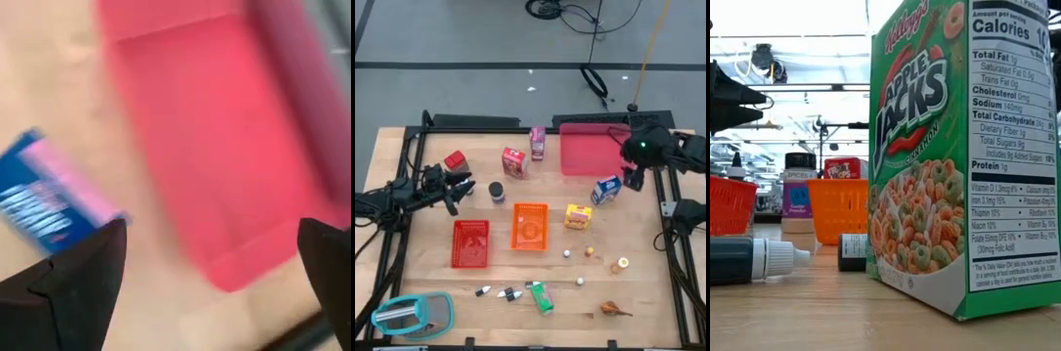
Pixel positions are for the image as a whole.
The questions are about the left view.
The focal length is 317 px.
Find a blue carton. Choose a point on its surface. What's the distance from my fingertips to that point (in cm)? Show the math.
Where the fingertips would meet: pixel (211, 231), depth ≈ 10.9 cm
Blue carton: pixel (43, 204), depth ≈ 25.6 cm
Forward = object depth - fingertip depth = 25.6 - 10.9 = 14.7 cm
Right of the fingertips ≈ -12.2 cm
Down from the fingertips ≈ 0.3 cm
Straight-line distance = sqrt(forward^2 + right^2 + down^2) = sqrt(14.7^2 + (-12.2)^2 + 0.3^2) = 19.1 cm
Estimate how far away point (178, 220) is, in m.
0.297
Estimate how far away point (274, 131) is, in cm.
33.9
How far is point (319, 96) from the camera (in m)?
0.310
